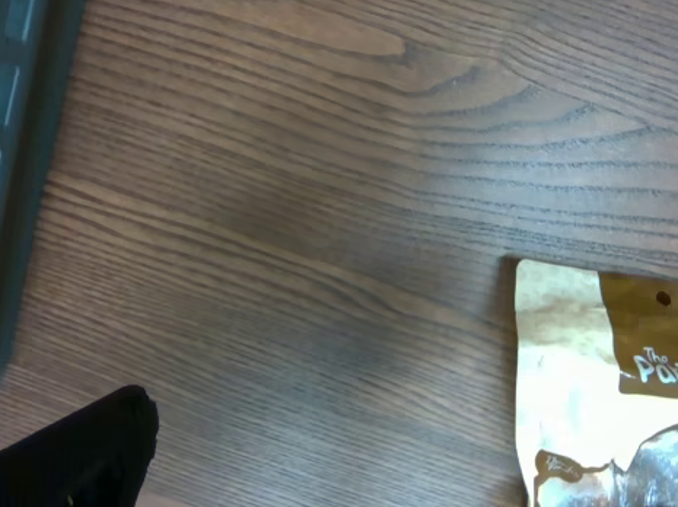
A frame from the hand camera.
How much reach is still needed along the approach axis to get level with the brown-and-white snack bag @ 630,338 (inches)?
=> ~5.0 inches
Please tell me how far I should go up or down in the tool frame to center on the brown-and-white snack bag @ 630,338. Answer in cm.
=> 7.7 centimetres down
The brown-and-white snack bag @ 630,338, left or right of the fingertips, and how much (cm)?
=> 11.5 centimetres right
